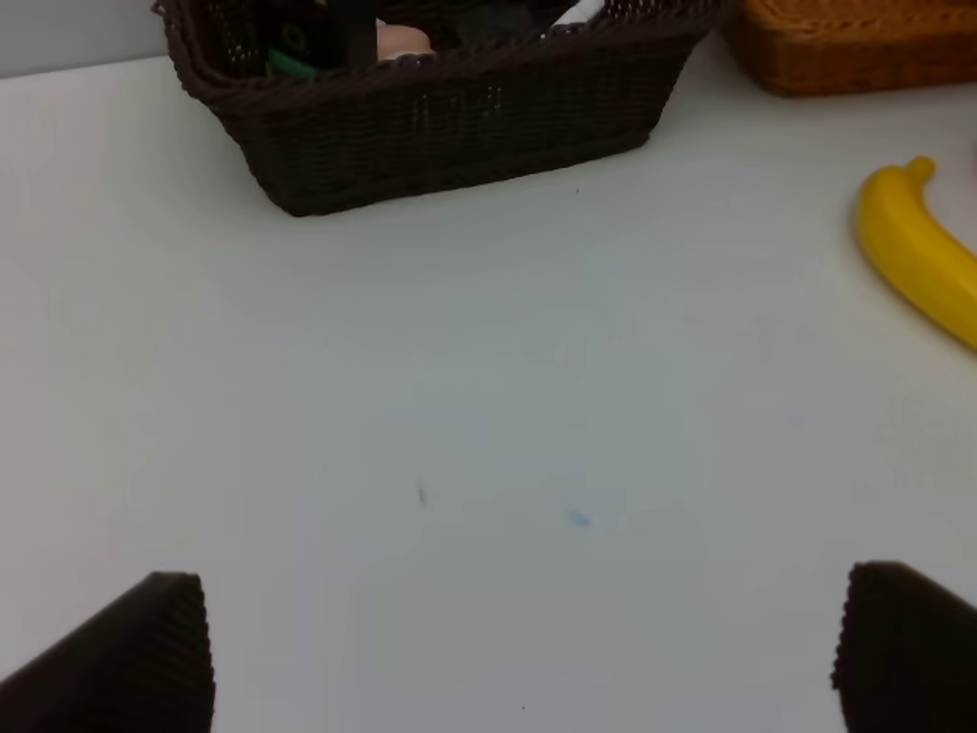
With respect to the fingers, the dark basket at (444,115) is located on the left.
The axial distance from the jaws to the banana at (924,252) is 31.6 centimeters.
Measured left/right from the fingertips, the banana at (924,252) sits 19.6 centimeters to the right.
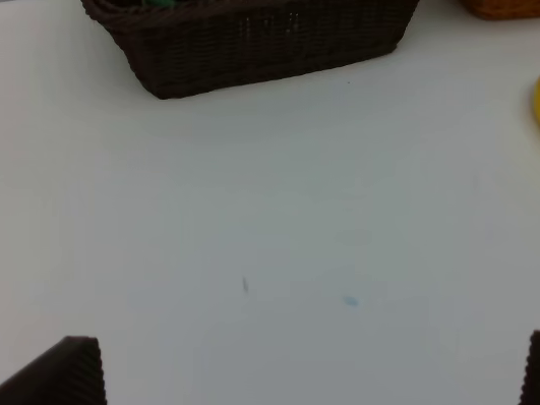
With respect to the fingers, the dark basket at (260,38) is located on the left.
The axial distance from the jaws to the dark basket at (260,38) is 37.4 centimeters.
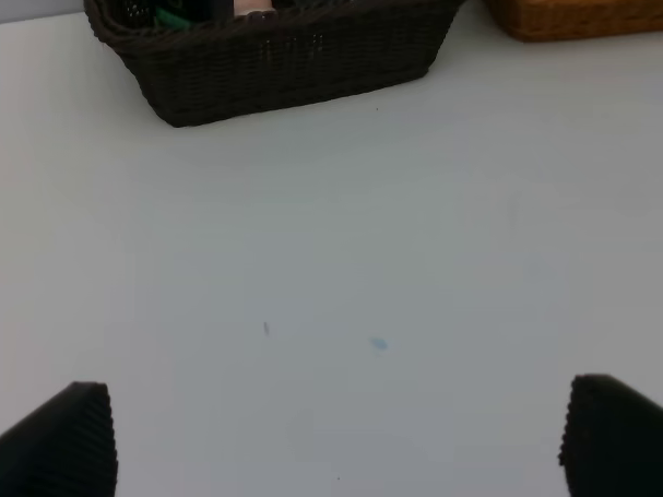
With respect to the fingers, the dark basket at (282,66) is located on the left.
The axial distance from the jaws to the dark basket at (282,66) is 37.6 centimeters.
